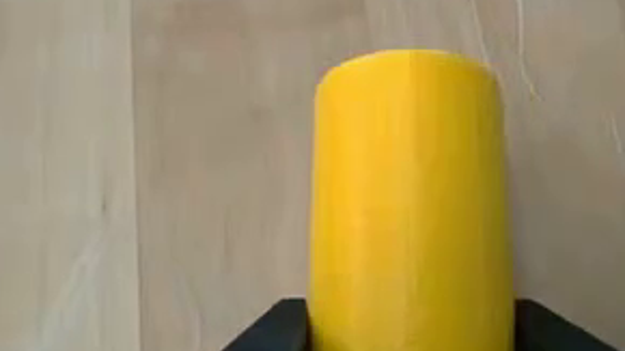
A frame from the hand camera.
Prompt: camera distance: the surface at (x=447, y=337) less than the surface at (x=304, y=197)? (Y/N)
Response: Y

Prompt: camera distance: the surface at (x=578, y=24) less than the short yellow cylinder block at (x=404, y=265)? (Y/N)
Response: N

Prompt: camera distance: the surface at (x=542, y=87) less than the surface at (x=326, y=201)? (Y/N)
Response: N

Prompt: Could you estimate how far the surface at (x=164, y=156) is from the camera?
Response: Estimated at 0.133m.

